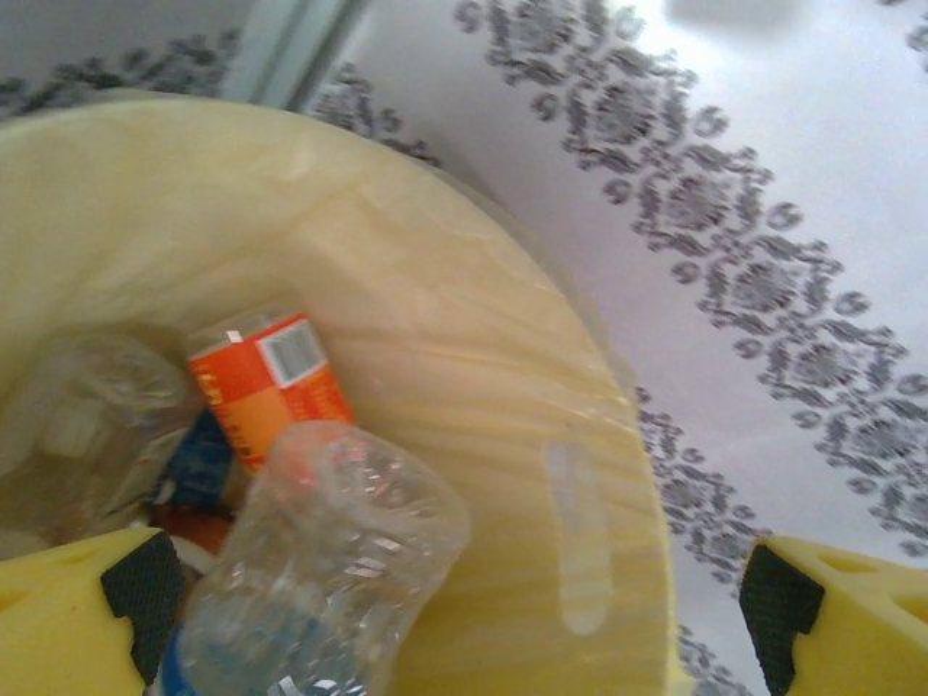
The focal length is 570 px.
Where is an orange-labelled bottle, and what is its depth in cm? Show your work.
Location: (268, 384)
Opposite edges: (213, 408), (323, 353)
Apparent span = √((323 - 213)² + (408 - 353)²) = 123 px
Physical span ≈ 5.6 cm
Distance from the camera = focal length × physical span / apparent span = 570 × 5.6 / 123 = 26.0 cm
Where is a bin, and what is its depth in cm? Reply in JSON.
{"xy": [479, 363], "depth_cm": 28.0}
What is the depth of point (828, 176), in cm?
26.3
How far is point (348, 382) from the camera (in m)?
0.308
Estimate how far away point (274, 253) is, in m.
0.255
